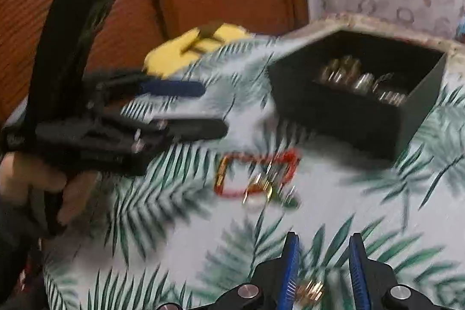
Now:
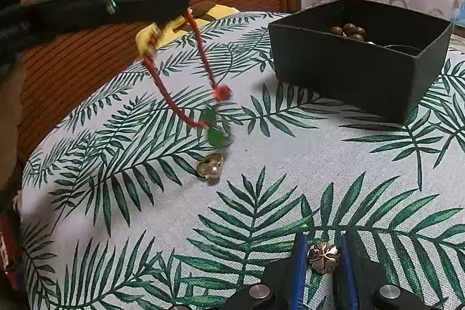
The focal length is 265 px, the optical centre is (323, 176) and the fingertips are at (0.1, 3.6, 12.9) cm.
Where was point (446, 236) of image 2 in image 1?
[426, 275]
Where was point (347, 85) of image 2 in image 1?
[341, 124]
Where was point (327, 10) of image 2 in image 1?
[323, 46]
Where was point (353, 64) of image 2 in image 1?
[345, 107]
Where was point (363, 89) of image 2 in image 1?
[355, 130]
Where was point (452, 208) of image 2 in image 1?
[435, 247]
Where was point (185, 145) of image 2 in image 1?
[193, 185]
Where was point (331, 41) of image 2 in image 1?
[324, 88]
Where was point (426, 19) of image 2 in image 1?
[419, 51]
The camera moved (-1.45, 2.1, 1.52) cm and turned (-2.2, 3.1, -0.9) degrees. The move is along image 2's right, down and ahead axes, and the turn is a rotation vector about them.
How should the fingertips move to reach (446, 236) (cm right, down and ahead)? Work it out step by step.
Match in image 1: (426, 275)
Lens distortion: large, but it mostly cancels out here
With the camera's turn undone = (426, 275) rotated by (2.2, -3.1, 0.9) degrees = (407, 263)
Parallax in x = 407 - 446 = -39 px
Pixels from centre = 407 - 323 = 84 px
Depth = (focal length × move right - pixels from centre × move ahead) / parallax = (265 × (-1.45) - 84 × 1.52) / (-39) = (-384.25 - 127.68) / (-39) = -511.93 / (-39) = 13.1 cm
Right of the camera ≈ 6.7 cm
Down from the camera ≈ 3.2 cm
From the fingertips = (right, down, depth) - fingertips = (6.7, 3.2, 13.1) - (0.1, 3.6, 12.9) = (6.6, -0.4, 0.2) cm
If I closed now, would that point be between the fingertips? no
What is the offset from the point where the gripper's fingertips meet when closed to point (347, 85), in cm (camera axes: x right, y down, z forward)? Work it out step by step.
Match in image 1: (341, 124)
Lens distortion: too large to triangulate
Depth ≈ 19.1 cm
Right of the camera ≈ 1.8 cm
Down from the camera ≈ -6.9 cm
From the fingertips = (right, down, depth) - fingertips = (1.8, -6.9, 19.1) - (0.1, 3.6, 12.9) = (1.7, -10.5, 6.2) cm
If I closed now, would that point be between the fingertips? no
